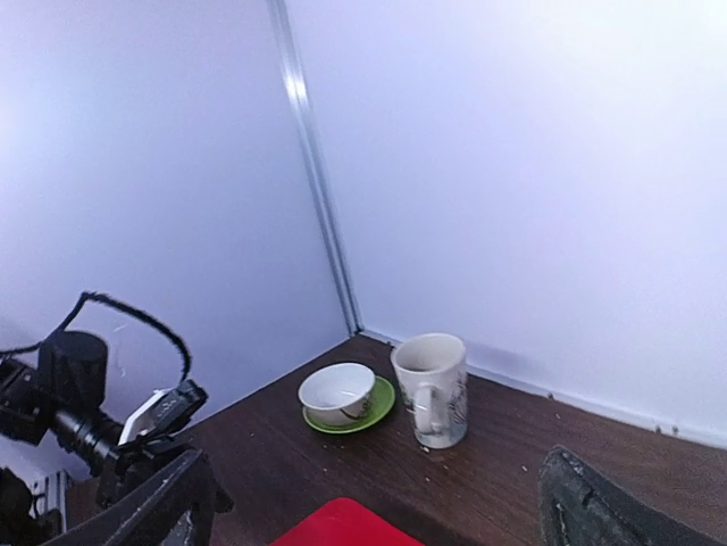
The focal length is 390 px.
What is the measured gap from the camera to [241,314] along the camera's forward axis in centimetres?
73.8

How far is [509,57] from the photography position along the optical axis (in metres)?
0.42

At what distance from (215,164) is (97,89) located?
27.3cm

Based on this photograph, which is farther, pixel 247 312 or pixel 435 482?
pixel 247 312

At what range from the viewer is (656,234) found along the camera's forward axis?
358mm

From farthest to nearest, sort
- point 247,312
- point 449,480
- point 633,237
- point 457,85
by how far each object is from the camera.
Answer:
point 247,312, point 457,85, point 449,480, point 633,237

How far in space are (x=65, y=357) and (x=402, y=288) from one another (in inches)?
22.97

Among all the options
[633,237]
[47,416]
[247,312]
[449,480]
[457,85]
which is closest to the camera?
[47,416]

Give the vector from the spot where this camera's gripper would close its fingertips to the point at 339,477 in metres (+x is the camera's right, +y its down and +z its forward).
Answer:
(-0.042, 0.222, 0.375)

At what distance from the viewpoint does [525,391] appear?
569 millimetres

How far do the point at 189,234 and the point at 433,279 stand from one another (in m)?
0.45

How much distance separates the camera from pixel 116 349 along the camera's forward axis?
1.915ft

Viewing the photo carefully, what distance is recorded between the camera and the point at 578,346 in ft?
1.59

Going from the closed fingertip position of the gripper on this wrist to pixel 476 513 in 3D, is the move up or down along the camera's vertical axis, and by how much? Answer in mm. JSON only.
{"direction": "down", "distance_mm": 220}

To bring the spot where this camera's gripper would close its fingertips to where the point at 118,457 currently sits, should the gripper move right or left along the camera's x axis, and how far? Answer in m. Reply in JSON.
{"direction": "left", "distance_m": 0.212}

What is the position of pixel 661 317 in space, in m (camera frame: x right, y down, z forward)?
(0.359, 0.058, 0.377)

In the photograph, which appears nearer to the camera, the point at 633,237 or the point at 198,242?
the point at 633,237

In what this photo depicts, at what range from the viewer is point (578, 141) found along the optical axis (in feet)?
1.30

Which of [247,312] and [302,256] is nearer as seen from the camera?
[247,312]

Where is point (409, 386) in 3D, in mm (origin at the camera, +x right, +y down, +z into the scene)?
(48, 139, 449)

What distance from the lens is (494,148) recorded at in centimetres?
49.1

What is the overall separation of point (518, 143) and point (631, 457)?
429 mm

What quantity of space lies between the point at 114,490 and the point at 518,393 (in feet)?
1.78

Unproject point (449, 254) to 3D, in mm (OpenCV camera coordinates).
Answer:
(130, -27, 621)

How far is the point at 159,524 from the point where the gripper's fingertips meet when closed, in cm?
5.6

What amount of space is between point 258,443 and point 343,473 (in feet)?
0.55

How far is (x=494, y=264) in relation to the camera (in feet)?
1.83
